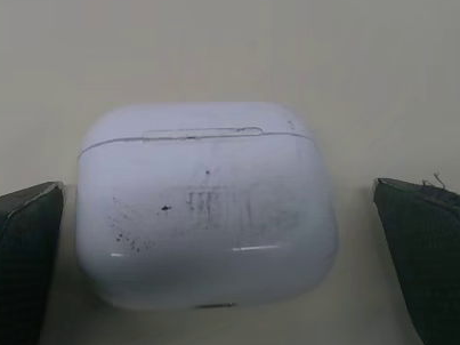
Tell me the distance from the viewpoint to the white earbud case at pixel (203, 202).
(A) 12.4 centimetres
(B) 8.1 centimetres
B
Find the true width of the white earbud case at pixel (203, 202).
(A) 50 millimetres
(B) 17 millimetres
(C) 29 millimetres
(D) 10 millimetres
A
